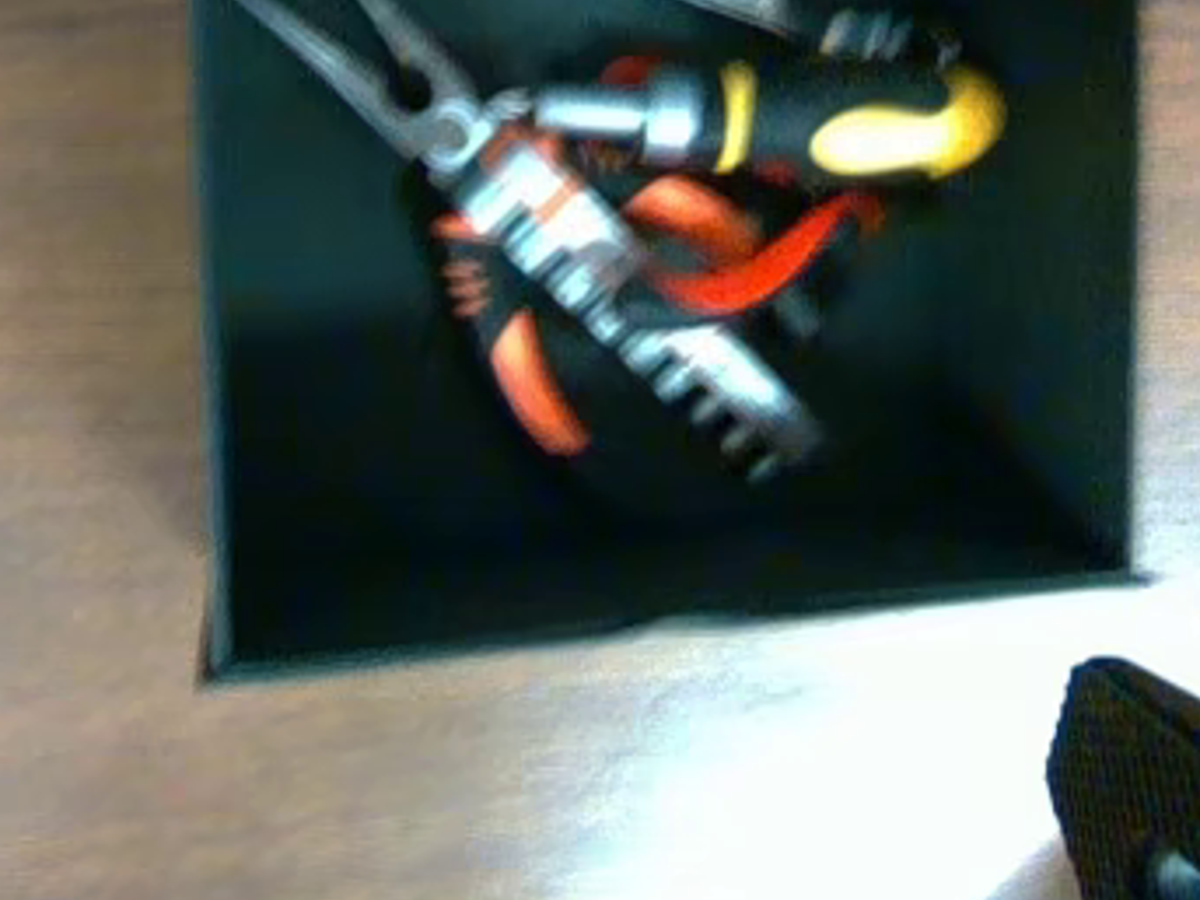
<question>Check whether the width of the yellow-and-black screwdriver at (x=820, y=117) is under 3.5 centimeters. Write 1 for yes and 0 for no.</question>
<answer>1</answer>
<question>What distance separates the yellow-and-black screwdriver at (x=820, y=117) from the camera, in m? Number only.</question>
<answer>0.262</answer>
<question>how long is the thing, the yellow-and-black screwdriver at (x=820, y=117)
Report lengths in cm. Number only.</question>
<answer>11.1</answer>
